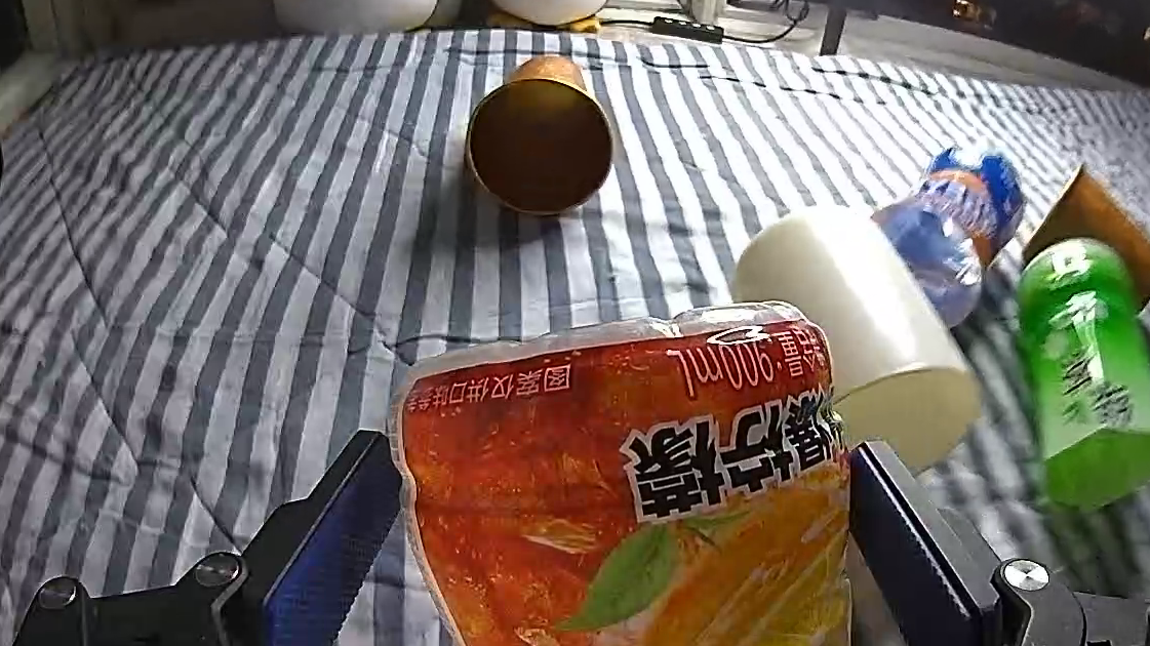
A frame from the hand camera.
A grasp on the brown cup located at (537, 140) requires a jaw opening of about 7cm.
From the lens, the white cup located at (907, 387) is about 18cm away.
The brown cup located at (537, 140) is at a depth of 32cm.
